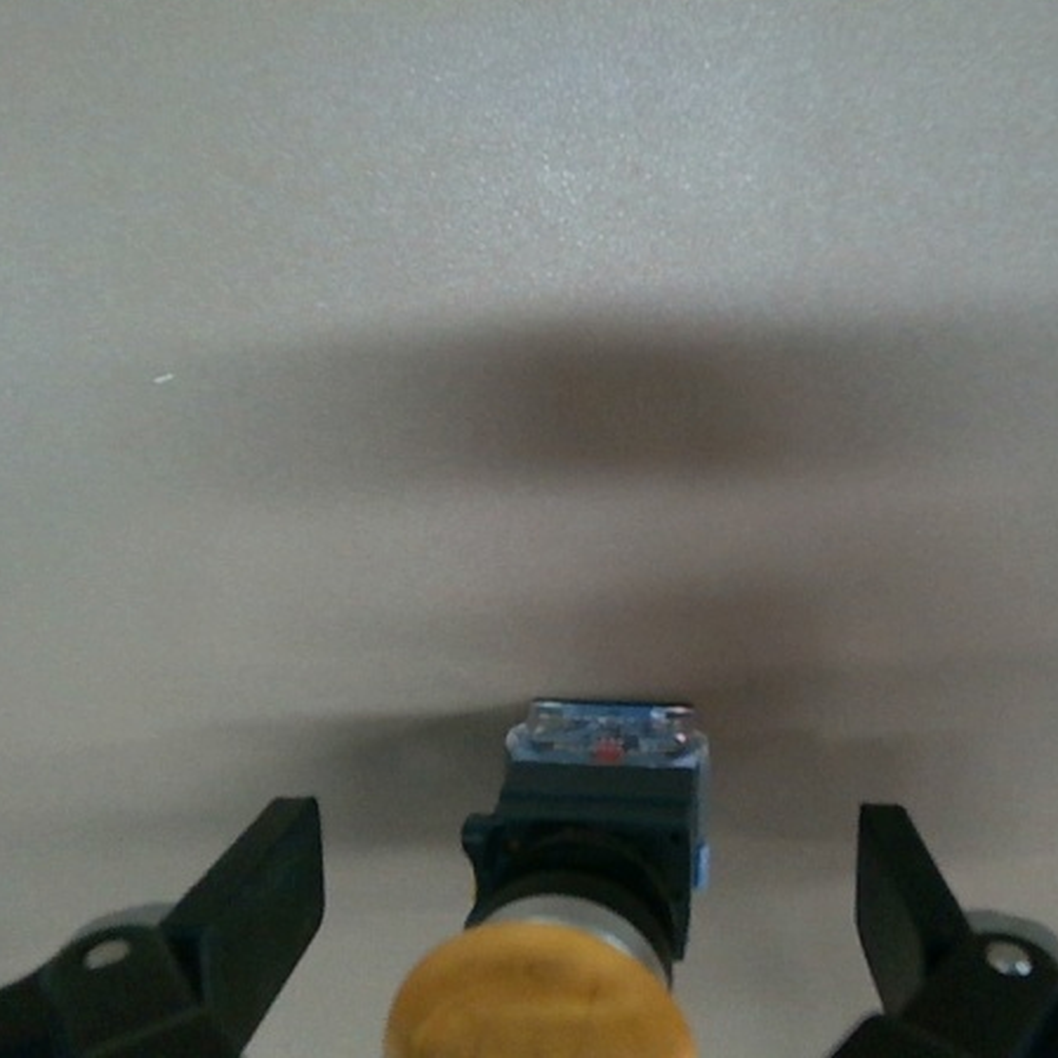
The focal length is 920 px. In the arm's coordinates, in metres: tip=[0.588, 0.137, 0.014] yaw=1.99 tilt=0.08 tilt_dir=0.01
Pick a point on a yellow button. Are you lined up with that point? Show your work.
Yellow button: at (536, 1000)
Going straight down, the gripper lands at: (608, 768)
Offset right in the image ≈ -0.002 m
Offset up in the image ≈ 0.011 m, after correcting for the viewing angle (in raw pixels, the point is below the landing spot)
Image right, in the arm's axes = (cos(yaw), sin(yaw)) = (cos(1.99), sin(1.99)) = (-0.407, 0.913)
Image up, in the arm's axes = (-sin(yaw), cos(yaw)) = (-0.913, -0.407)
Move = offset right · image right + offset up · image up = -0.002 · (-0.407, 0.913) + 0.011 · (-0.913, -0.407) = (-0.009, -0.006) m
Target = tip + move = (0.588, 0.137) + (-0.009, -0.006) = (0.579, 0.131) m
Distance to move = √((-0.009)² + (-0.006)²) = 0.011 m
Lined up (within 0.02 m)? 0.011 < 0.02, so yes
